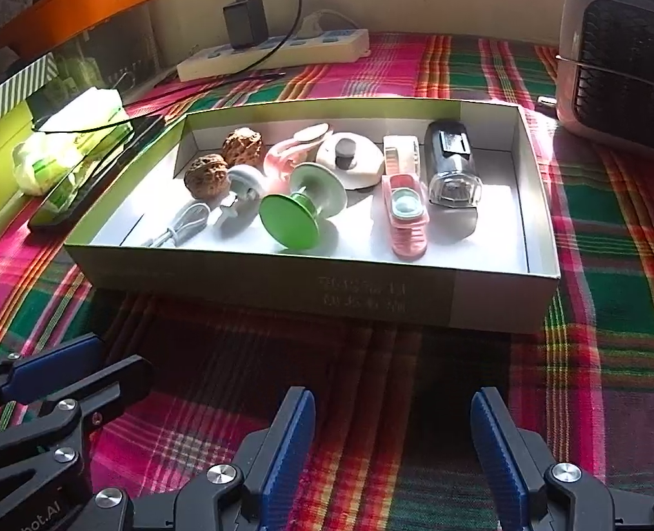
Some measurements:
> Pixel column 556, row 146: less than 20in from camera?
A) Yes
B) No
A) Yes
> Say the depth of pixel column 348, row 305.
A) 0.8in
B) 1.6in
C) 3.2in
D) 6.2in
D) 6.2in
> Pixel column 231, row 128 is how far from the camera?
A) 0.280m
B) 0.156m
A) 0.280m
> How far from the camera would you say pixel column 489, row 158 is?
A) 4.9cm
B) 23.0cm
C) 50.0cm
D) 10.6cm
B) 23.0cm
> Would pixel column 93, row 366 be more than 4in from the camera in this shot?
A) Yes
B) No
A) Yes
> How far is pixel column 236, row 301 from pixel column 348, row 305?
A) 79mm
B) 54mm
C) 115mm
B) 54mm
